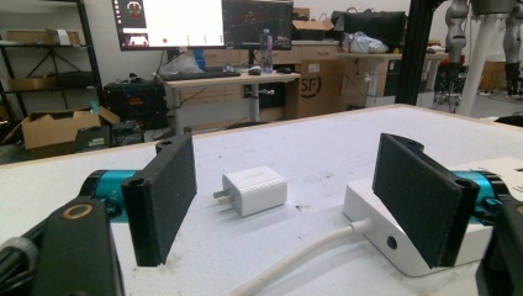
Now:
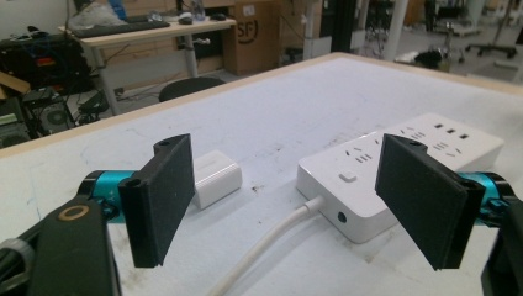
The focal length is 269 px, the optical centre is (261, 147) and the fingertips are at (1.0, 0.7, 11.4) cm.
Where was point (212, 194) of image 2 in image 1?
[254, 202]
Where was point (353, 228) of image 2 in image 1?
[404, 257]
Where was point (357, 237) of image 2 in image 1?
[409, 269]
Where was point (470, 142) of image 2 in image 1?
out of view
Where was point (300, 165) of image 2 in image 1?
[349, 187]
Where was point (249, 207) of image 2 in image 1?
[291, 223]
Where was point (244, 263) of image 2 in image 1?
[277, 268]
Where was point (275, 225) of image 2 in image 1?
[314, 239]
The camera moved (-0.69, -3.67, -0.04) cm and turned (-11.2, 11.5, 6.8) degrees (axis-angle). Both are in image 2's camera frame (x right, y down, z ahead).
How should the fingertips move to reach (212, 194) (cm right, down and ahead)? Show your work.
Match in image 1: (254, 202)
Lens distortion: small
Without the rotation = (254, 202) rotated by (11.2, -11.5, -6.8) degrees = (203, 153)
Parallax in y = 153 − 194 = -41 px
Pixels from centre = 153 − 147 = 6 px
Depth = (focal length × move down − pixels from centre × move ahead) / parallax = (269 × (-3.67) − 6 × (-0.04)) / (-41) = (-987.23 − (-0.24)) / (-41) = -986.99 / (-41) = 24.1 cm
Right of the camera = (x − centre x) × depth / focal length = (212 − 261) × 24.1 / 269 = -4.4 cm
Down from the camera = (y − centre y) × depth / focal length = (194 − 147) × 24.1 / 269 = 4.2 cm
From the fingertips = (right, down, depth) − fingertips = (-4.4, 4.2, 24.1) − (1.0, 0.7, 11.4) = (-5.4, 3.5, 12.7) cm
Would the fingertips close on that exact spot? no
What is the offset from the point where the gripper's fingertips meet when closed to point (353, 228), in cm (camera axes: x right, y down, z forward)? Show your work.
Match in image 1: (404, 257)
Lens distortion: small
Without the rotation = (404, 257) rotated by (11.2, -11.5, -6.8) degrees = (343, 181)
Parallax in y = 181 − 228 = -47 px
Pixels from centre = 181 − 147 = 34 px
Depth = (focal length × move down − pixels from centre × move ahead) / parallax = (269 × (-3.67) − 34 × (-0.04)) / (-47) = (-987.23 − (-1.36)) / (-47) = -985.87 / (-47) = 21.0 cm
Right of the camera = (x − centre x) × depth / focal length = (353 − 261) × 21.0 / 269 = 7.2 cm
Down from the camera = (y − centre y) × depth / focal length = (228 − 147) × 21.0 / 269 = 6.3 cm
From the fingertips = (right, down, depth) − fingertips = (7.2, 6.3, 21.0) − (1.0, 0.7, 11.4) = (6.2, 5.6, 9.6) cm
Would the fingertips close on that exact spot? no
